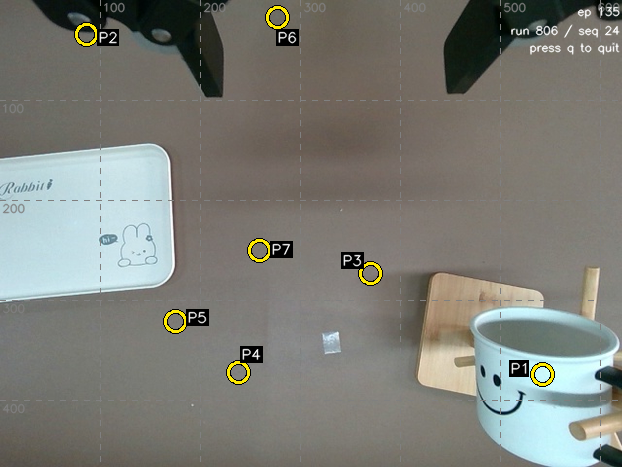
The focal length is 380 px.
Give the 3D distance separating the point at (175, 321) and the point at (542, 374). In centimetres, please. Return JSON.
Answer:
{"value_cm": 46.1}
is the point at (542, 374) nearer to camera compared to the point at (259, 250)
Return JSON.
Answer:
{"value": true}
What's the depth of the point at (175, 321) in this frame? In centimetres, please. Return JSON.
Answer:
{"value_cm": 54.5}
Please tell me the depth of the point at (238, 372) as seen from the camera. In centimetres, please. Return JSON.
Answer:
{"value_cm": 53.4}
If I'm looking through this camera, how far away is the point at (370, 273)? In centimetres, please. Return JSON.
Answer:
{"value_cm": 54.7}
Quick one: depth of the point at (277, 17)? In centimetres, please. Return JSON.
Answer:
{"value_cm": 59.8}
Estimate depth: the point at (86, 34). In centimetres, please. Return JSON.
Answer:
{"value_cm": 60.1}
